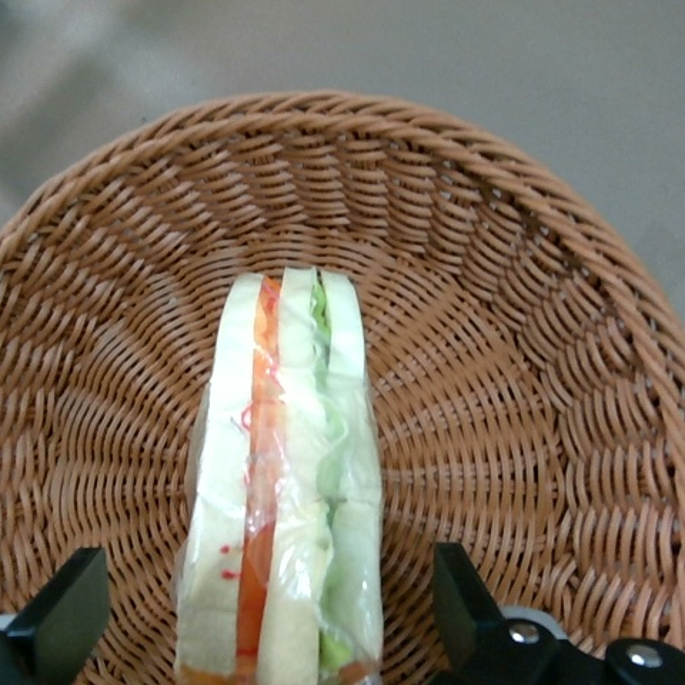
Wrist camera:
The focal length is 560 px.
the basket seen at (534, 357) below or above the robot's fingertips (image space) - Above.
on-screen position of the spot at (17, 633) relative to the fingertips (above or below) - Below.
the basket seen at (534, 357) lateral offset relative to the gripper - Right by 0.102 m.
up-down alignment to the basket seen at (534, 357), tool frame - Up by 0.040 m.
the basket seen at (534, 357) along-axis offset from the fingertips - 0.062 m.
